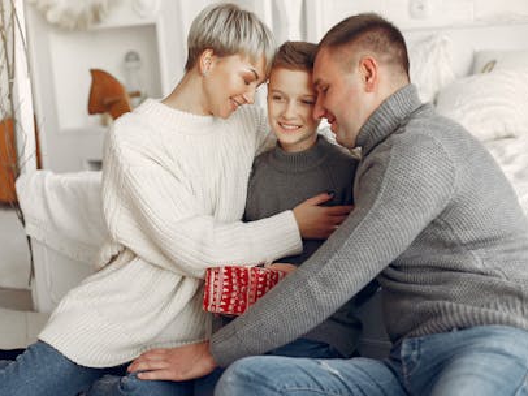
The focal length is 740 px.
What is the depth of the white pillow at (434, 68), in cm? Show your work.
Edges: (426, 38), (433, 102)
Actual size: about 26.2 cm
Size in the image = sqrt((433 - 426)^2 + (102 - 38)^2) = 64 px
Distance from the camera = focal length * actual size / size in the image = 740 * 26.2 / 64 = 302.9 cm
